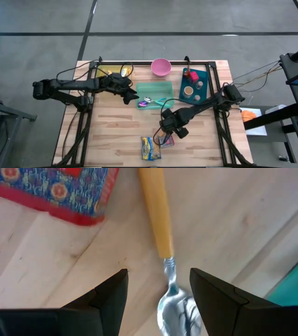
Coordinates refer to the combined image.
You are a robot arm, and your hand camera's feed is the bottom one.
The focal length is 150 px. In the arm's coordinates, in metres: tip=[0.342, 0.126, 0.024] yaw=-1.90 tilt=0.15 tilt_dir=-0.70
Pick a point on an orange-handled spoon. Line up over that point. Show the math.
Orange-handled spoon: at (160, 238)
Going straight down, the gripper lands at: (157, 264)
Error right in the image ≈ 0.001 m
Error up in the image ≈ 0.025 m
Image right, in the arm's axes = (cos(yaw), sin(yaw)) = (cos(-1.90), sin(-1.90)) = (-0.323, -0.946)
Image up, in the arm's axes = (-sin(yaw), cos(yaw)) = (0.946, -0.323)
Move = error right · image right + error up · image up = 0.001 · (-0.323, -0.946) + 0.025 · (0.946, -0.323) = (0.023, -0.009) m
New position = tip + move = (0.342, 0.126) + (0.023, -0.009) = (0.365, 0.117) m
Length of the move = √(0.023² + (-0.009)²) = 0.025 m
Lined up before moving (within 0.02 m)? 0.025 ≥ 0.02, so no
